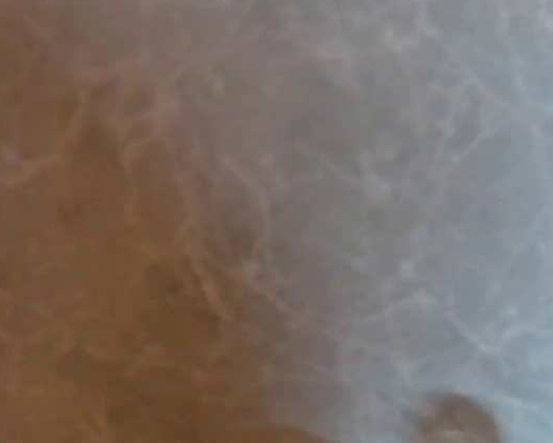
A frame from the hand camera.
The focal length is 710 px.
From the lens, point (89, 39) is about 9cm away.
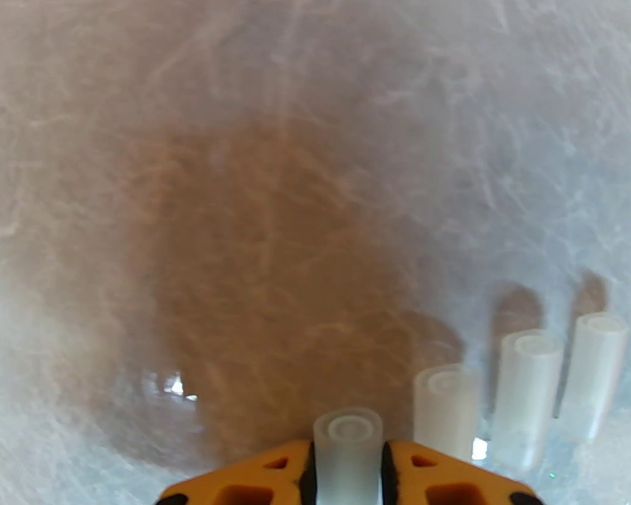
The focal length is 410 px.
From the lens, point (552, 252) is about 9cm away.
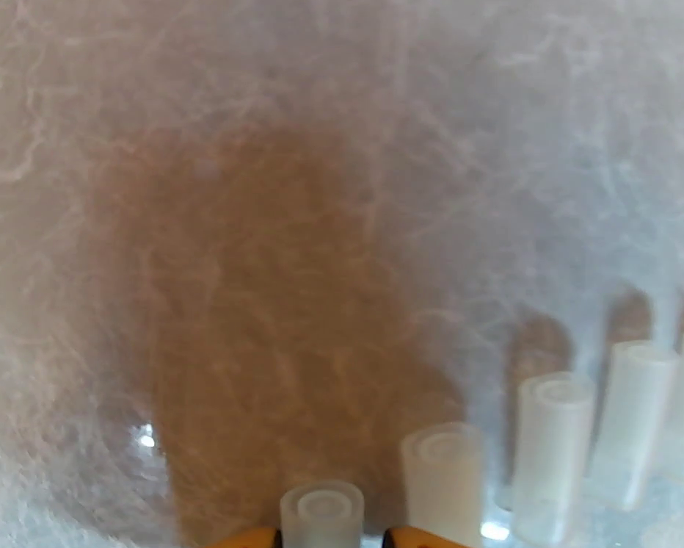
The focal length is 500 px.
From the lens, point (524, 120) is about 8cm away.
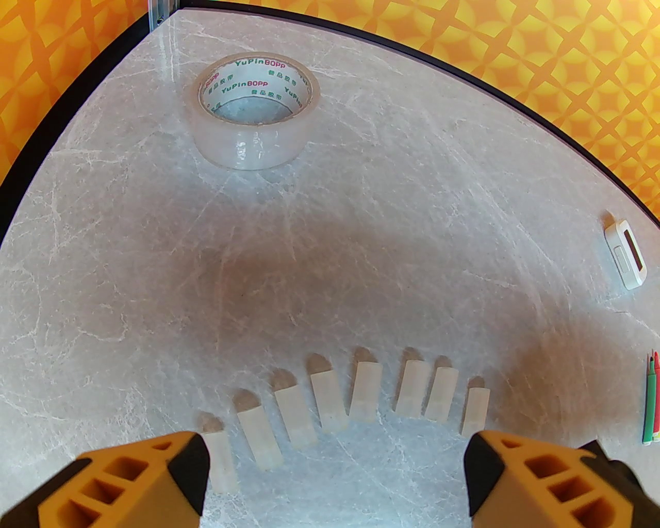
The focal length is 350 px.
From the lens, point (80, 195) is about 20cm away.
